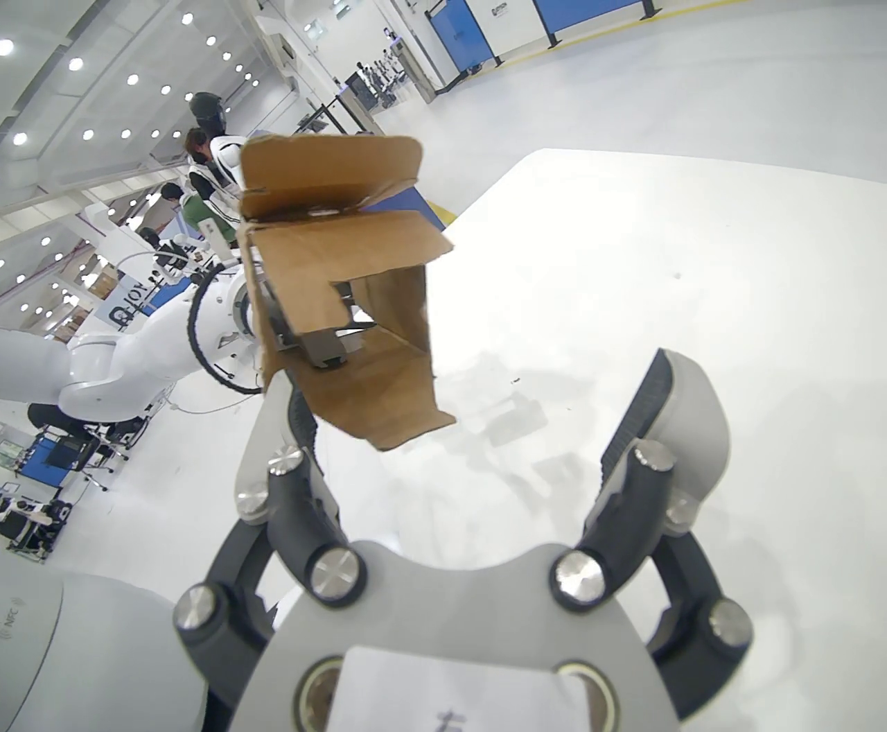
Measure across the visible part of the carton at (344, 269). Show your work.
Real span: about 13.0 cm
Opposite edges: (342, 136), (348, 433)
Apparent span = sqrt((348 - 342)^2 + (433 - 136)^2) = 297 px
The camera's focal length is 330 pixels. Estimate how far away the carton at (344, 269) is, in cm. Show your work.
Distance from the camera = focal length * real span / apparent span = 330 * 13.0 / 297 = 14.4 cm
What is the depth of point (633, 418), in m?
0.093
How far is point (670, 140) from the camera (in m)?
1.557
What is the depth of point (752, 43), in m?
1.647
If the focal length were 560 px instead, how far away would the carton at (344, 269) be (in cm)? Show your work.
Distance from the camera = focal length * real span / apparent span = 560 * 13.0 / 297 = 24.5 cm
